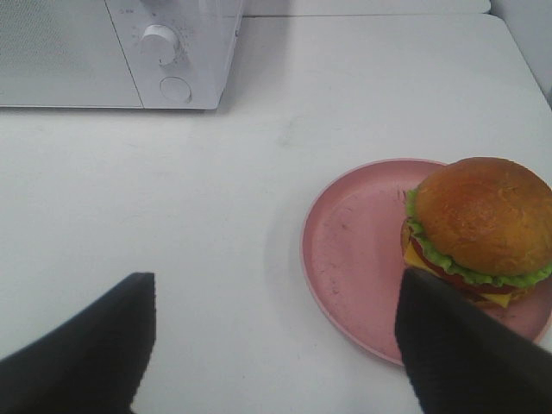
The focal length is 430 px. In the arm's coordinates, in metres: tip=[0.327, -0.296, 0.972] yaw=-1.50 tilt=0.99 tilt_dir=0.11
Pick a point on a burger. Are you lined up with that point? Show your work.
Burger: pixel (483, 224)
Spot straight below the gripper: below the image
Offset right in the image: about 0.140 m
Offset up in the image: about 0.111 m
Image right, in the arm's axes = (cos(yaw), sin(yaw)) = (cos(-1.50), sin(-1.50)) = (0.071, -0.997)
Image up, in the arm's axes = (-sin(yaw), cos(yaw)) = (0.997, 0.071)
Move = offset right * image right + offset up * image up = 0.140 * (0.071, -0.997) + 0.111 * (0.997, 0.071) = (0.121, -0.132) m
New position = tip + move = (0.327, -0.296) + (0.121, -0.132) = (0.448, -0.428) m
Length of the move = sqrt(0.121^2 + (-0.132)^2) = 0.179 m
Lined up (within 0.02 m)? 0.179 >= 0.02, so no
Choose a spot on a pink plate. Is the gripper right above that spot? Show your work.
Pink plate: pixel (345, 249)
Spot straight below the gripper: below the image
Offset right in the image: about 0.057 m
Offset up in the image: about 0.144 m
Image right, in the arm's axes = (cos(yaw), sin(yaw)) = (cos(-1.50), sin(-1.50)) = (0.071, -0.997)
Image up, in the arm's axes = (-sin(yaw), cos(yaw)) = (0.997, 0.071)
Move = offset right * image right + offset up * image up = 0.057 * (0.071, -0.997) + 0.144 * (0.997, 0.071) = (0.148, -0.047) m
New position = tip + move = (0.327, -0.296) + (0.148, -0.047) = (0.475, -0.343) m
Length of the move = sqrt(0.148^2 + (-0.047)^2) = 0.155 m
Lined up (within 0.02 m)? 0.155 >= 0.02, so no
